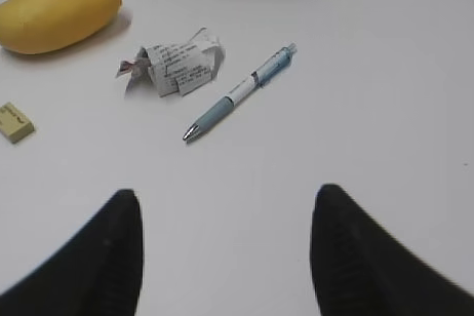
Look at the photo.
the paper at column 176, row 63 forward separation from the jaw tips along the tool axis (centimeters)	30
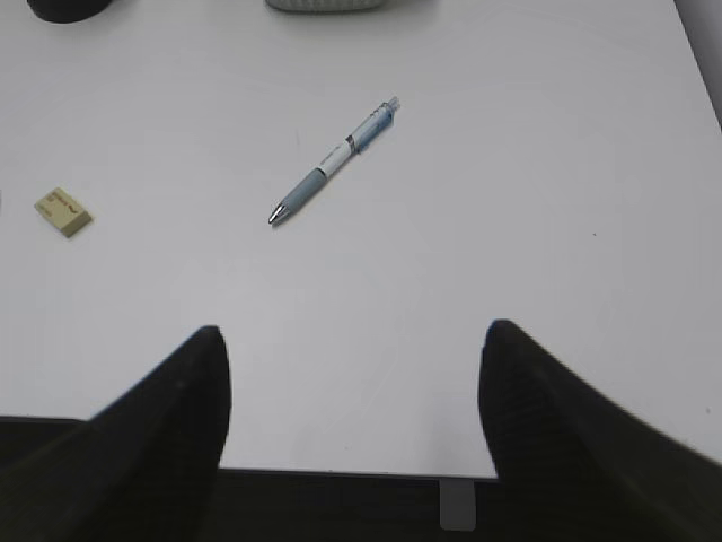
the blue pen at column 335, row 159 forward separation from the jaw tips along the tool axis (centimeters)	29
